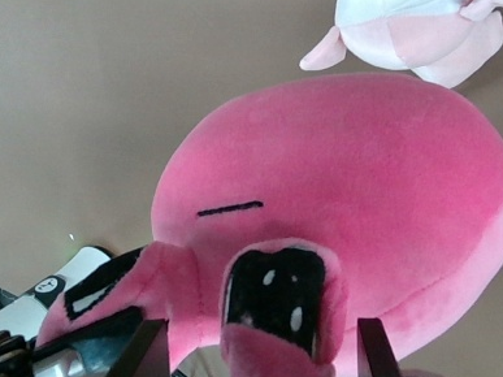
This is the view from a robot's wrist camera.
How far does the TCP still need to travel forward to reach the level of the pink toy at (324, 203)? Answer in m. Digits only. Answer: 0.034
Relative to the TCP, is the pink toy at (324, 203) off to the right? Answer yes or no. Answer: yes
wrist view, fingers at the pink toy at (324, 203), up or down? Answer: up
